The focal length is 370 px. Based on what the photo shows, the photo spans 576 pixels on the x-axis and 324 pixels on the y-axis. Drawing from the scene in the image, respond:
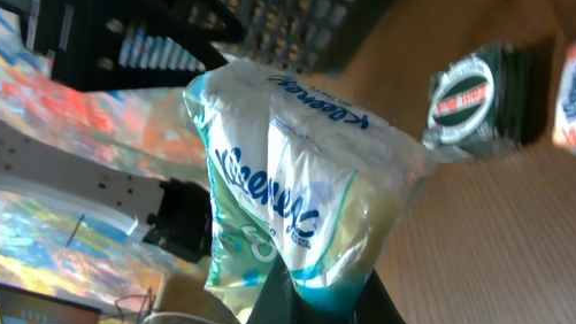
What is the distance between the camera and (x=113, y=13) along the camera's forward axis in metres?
0.183

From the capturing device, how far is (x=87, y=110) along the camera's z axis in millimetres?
1094

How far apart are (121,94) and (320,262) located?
1.116 meters

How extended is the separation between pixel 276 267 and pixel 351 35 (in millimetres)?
433

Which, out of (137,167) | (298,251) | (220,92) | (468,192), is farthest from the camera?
(137,167)

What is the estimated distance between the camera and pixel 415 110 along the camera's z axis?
31.5 centimetres

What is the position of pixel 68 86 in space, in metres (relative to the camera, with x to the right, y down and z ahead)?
(-0.109, -0.038, 0.190)

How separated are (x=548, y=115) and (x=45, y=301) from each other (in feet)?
5.280

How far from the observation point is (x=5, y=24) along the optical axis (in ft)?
3.088

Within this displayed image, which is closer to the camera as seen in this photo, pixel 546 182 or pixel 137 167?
pixel 546 182

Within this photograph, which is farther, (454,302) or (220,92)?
(454,302)

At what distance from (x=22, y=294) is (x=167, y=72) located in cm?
150.2

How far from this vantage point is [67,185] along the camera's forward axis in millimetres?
421

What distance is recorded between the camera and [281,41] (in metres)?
0.472

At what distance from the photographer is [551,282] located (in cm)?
16.6

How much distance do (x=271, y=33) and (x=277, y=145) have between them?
1.346ft

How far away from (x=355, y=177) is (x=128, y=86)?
17.0 cm

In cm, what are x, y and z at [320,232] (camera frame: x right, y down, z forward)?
(0.6, 1.4, 7.2)

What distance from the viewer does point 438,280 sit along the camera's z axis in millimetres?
231

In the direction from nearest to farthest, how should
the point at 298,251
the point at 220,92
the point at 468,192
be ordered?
the point at 298,251
the point at 220,92
the point at 468,192

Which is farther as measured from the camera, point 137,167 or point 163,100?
point 137,167

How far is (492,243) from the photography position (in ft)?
0.662

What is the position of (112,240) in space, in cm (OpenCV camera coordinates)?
(-67.2, 30.1, 148.4)
